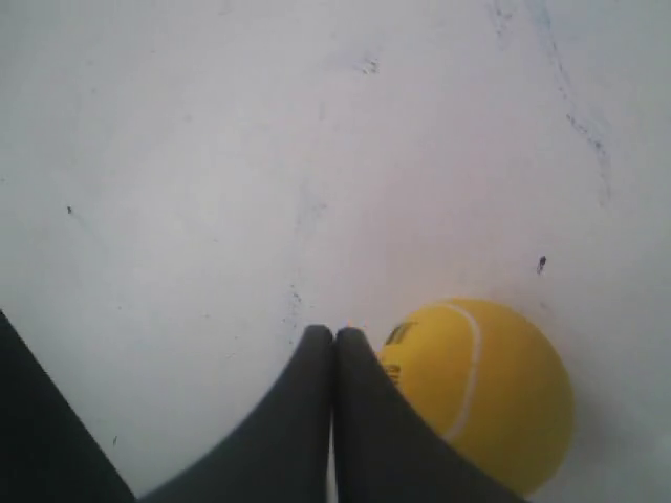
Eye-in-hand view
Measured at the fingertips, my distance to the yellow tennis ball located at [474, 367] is 0.04 m.
